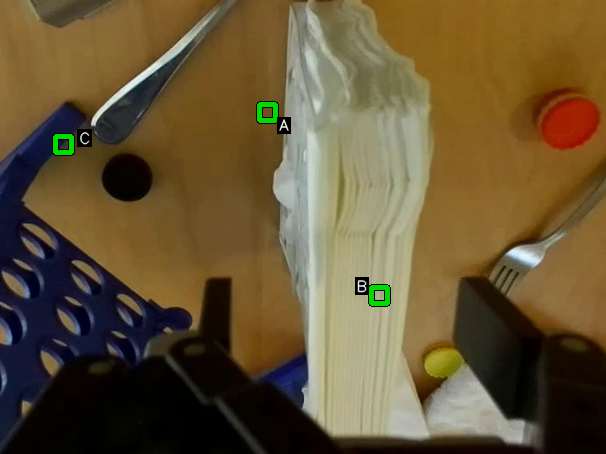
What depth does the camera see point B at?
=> 21.2 cm
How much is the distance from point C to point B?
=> 22.6 cm
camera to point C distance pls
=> 34.1 cm
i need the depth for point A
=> 34.3 cm
